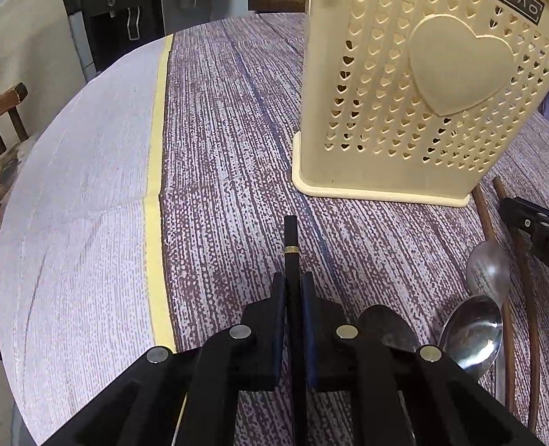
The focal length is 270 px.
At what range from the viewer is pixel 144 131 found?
19.8 cm

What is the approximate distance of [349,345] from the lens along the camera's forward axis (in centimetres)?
7.1

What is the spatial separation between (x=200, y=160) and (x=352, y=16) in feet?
0.442

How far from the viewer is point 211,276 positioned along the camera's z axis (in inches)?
5.23

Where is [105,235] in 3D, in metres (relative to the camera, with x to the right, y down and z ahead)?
(-0.106, 0.009, 0.144)

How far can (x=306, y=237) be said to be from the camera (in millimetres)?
147

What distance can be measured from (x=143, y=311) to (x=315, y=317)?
89 millimetres

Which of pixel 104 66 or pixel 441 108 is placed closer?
pixel 441 108

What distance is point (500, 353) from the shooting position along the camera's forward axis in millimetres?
101

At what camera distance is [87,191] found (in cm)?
16.3

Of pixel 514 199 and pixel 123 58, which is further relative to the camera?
pixel 123 58

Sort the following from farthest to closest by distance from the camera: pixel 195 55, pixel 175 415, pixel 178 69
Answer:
1. pixel 195 55
2. pixel 178 69
3. pixel 175 415

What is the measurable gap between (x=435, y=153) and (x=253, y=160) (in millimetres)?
116

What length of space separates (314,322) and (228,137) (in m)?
0.152

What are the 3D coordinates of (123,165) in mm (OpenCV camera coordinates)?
(-114, -41, 176)

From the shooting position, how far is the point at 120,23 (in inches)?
20.23

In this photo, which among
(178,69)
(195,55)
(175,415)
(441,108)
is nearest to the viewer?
(175,415)

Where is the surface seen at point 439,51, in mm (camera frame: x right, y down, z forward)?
(64, -68, 75)

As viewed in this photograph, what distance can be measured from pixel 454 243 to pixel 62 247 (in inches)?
10.10

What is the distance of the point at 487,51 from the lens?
0.067m

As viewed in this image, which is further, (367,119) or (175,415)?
(367,119)

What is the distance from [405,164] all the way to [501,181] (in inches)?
5.40

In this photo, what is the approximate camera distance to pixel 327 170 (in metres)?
0.148
